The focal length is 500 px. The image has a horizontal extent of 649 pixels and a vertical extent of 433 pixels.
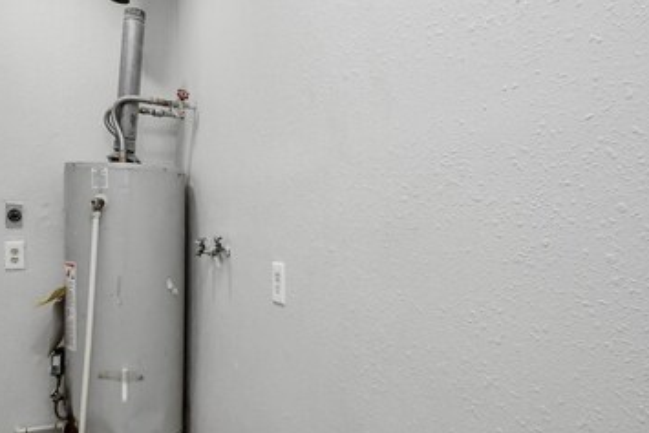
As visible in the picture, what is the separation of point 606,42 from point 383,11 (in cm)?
49

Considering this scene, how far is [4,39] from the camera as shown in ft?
6.43

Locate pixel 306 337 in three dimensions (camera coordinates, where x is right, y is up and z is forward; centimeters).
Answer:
(-6, -32, 132)

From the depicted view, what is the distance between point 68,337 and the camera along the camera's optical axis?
6.22 ft

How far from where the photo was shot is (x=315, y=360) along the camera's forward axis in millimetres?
1283

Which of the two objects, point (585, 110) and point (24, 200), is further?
point (24, 200)

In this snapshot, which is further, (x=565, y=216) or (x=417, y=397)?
(x=417, y=397)

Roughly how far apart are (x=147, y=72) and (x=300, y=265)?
4.75 feet

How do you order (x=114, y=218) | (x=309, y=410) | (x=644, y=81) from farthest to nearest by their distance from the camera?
1. (x=114, y=218)
2. (x=309, y=410)
3. (x=644, y=81)

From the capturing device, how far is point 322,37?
1259 millimetres

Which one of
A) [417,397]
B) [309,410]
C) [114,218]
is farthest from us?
[114,218]

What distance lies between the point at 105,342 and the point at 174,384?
34 centimetres

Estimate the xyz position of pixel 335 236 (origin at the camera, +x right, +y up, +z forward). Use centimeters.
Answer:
(2, -5, 121)

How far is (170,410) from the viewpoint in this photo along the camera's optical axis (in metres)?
1.96

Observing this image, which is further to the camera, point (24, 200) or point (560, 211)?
point (24, 200)

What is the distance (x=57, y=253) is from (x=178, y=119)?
802 millimetres

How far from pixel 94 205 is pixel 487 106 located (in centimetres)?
146

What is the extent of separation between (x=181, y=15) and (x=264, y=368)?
163 centimetres

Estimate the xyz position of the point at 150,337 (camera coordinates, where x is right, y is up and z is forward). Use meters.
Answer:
(-0.68, -0.47, 1.88)

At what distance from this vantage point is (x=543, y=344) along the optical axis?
763 millimetres

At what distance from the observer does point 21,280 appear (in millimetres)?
2012

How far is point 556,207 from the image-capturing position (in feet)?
2.44

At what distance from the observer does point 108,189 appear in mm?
1805
